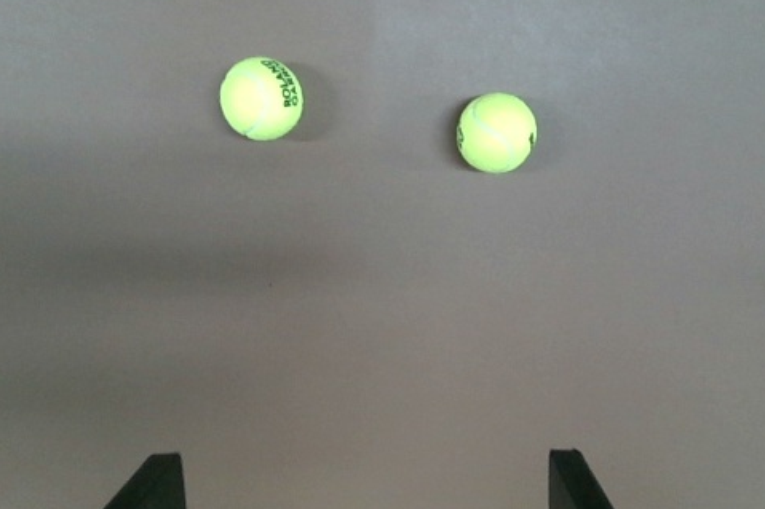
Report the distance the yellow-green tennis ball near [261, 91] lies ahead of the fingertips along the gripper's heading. Approx. 34.4 cm
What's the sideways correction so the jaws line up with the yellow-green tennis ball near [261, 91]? Left by 10.2 cm
